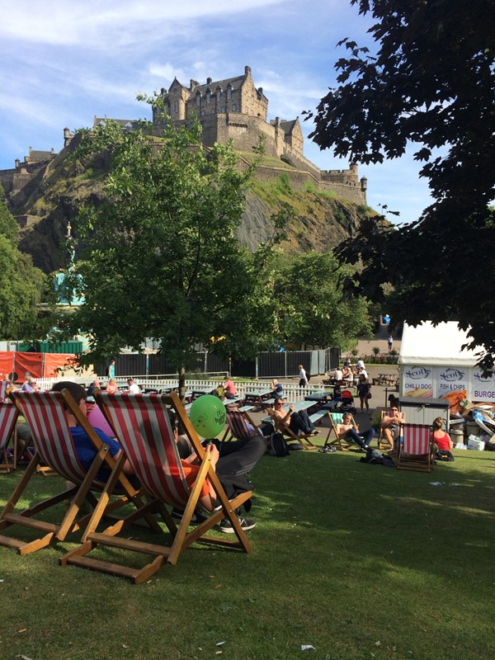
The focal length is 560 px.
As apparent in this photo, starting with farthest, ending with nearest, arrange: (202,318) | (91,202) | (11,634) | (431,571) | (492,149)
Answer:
(91,202) > (202,318) > (492,149) > (431,571) > (11,634)

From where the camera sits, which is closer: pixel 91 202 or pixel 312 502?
pixel 312 502

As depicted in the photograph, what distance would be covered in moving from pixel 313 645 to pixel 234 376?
3363 centimetres

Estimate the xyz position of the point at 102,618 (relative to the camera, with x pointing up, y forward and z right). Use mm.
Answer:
(-1704, 3291, -856)

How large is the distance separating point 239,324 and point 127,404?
6.24 metres

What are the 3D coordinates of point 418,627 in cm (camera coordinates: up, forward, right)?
(-177, 332, 102)

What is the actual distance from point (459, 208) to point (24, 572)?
608 cm

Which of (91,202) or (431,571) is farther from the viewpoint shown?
(91,202)

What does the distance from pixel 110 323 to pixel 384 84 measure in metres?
5.91

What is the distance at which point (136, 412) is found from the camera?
4027 millimetres

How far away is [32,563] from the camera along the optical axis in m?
4.16

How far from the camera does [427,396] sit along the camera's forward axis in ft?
60.1

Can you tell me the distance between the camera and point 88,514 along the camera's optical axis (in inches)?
203

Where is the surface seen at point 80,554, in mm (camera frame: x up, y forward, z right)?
(-1700, 4211, -1264)

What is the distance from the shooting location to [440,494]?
24.9 ft

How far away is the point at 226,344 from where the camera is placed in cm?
1051

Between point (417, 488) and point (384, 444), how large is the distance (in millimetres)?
5111

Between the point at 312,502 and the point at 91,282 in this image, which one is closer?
the point at 312,502

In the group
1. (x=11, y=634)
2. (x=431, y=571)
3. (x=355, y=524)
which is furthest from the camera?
(x=355, y=524)

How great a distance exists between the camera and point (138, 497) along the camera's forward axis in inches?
193

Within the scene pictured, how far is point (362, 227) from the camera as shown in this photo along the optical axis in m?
7.29

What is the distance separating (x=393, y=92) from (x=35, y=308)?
130 feet

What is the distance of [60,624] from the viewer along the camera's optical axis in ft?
10.5
